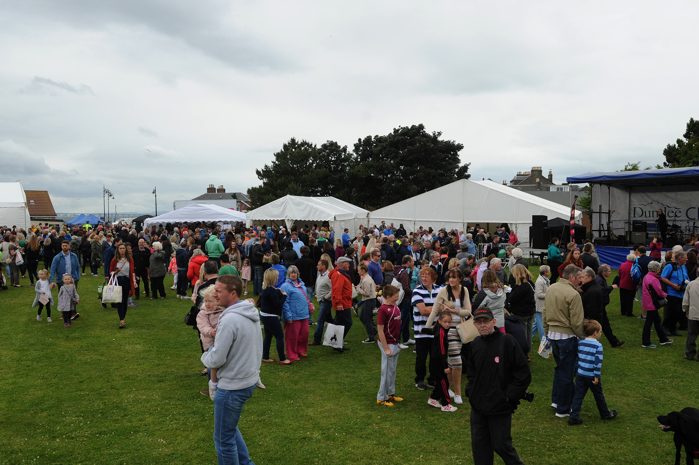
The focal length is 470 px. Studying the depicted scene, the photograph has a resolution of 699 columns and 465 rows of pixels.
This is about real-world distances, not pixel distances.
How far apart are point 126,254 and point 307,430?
6246 millimetres

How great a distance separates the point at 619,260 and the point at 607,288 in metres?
10.4

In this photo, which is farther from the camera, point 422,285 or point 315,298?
point 315,298

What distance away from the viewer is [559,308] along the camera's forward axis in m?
5.15

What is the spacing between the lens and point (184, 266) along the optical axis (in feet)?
44.0

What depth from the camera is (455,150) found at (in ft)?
161

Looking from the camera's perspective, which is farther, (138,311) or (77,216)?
(77,216)

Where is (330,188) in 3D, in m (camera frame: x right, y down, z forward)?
(-2.08, -4.81, 51.93)

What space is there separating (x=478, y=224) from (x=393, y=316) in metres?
21.2

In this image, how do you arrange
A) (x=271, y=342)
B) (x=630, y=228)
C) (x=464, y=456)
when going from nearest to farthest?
(x=464, y=456) < (x=271, y=342) < (x=630, y=228)

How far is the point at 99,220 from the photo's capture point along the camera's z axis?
38842 mm

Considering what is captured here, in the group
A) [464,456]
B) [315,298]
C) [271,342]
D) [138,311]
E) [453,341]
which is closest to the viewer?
[464,456]

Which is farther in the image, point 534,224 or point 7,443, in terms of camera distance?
point 534,224

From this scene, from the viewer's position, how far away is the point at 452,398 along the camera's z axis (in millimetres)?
5875

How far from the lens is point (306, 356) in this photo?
783cm

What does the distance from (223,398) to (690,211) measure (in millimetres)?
22573

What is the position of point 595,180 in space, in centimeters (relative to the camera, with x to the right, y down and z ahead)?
(1037, -220, 1923)

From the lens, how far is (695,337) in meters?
7.17

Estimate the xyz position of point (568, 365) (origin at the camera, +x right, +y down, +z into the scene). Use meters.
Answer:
(2.47, 1.50, 5.16)

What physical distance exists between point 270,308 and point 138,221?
1413 inches

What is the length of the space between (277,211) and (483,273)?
22561mm

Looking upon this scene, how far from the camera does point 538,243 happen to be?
20.9 metres

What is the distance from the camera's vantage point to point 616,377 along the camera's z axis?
6520 mm
